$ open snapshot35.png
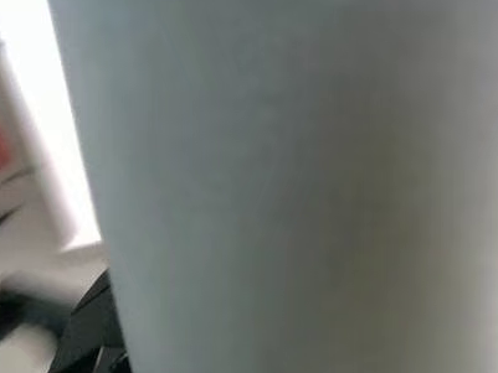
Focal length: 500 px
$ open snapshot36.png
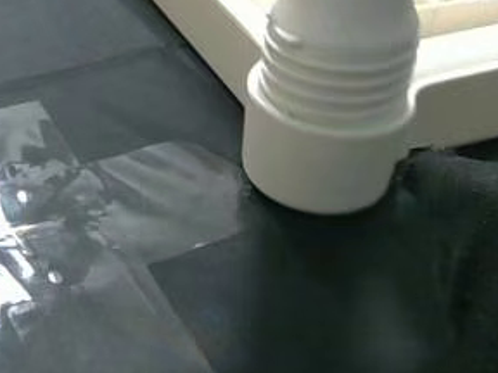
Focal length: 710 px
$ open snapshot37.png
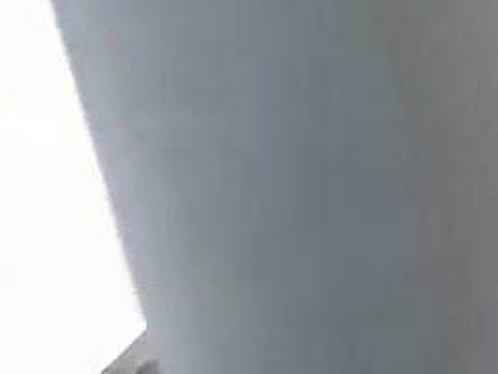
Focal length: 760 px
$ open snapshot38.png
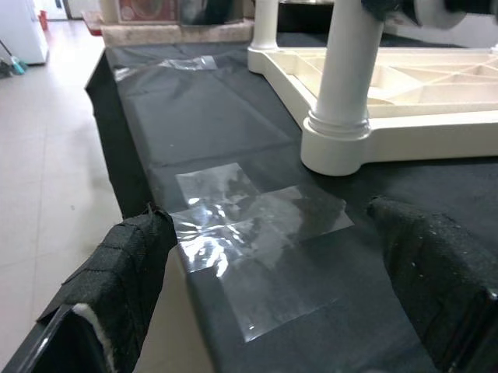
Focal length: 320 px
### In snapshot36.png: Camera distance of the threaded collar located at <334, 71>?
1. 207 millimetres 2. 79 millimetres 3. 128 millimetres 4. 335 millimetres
1

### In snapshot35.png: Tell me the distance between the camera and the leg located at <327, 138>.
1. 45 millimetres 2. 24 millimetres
1

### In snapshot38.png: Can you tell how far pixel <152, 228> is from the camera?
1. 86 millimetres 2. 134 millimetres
1

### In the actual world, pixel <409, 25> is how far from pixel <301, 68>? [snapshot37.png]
7 millimetres

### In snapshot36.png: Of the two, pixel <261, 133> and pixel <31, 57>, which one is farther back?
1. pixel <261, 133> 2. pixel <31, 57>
2

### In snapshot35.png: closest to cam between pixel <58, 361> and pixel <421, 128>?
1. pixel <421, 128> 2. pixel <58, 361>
1

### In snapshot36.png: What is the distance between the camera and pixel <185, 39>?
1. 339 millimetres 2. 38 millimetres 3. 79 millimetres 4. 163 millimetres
1

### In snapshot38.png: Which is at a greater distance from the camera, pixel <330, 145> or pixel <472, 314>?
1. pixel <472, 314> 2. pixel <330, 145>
2

